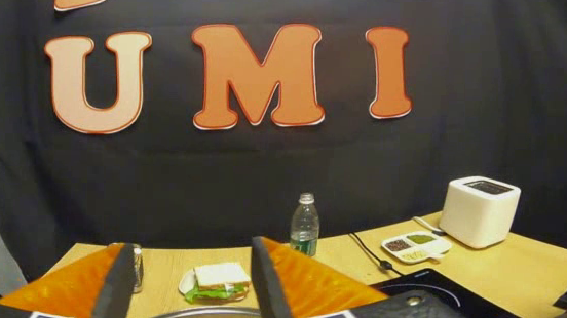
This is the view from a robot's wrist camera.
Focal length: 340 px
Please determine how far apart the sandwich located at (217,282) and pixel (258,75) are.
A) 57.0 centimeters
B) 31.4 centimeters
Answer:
A
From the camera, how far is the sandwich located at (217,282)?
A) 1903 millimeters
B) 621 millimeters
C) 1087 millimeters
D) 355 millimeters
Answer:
B
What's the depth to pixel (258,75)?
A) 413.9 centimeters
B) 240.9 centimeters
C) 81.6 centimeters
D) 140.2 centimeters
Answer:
C
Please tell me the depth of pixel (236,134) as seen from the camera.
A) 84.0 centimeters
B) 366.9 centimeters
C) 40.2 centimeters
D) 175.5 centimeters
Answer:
A
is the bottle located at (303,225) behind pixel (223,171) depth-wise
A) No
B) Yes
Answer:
A
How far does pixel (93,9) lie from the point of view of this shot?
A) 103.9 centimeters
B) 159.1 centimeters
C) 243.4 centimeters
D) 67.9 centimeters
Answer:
D
